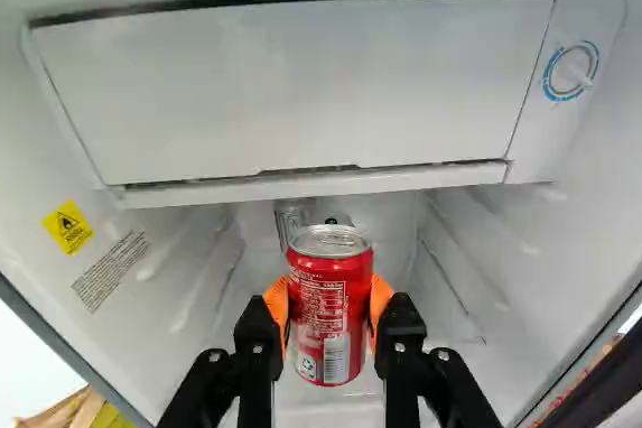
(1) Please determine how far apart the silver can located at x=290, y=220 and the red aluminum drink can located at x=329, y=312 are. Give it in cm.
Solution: 28.0 cm.
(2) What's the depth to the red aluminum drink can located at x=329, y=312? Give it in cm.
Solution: 16.9 cm.
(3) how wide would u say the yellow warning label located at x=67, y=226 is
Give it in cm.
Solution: 2.6 cm.
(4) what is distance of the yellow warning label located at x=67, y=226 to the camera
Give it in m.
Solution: 0.189 m.
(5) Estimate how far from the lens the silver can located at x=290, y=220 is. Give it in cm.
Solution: 43.1 cm.
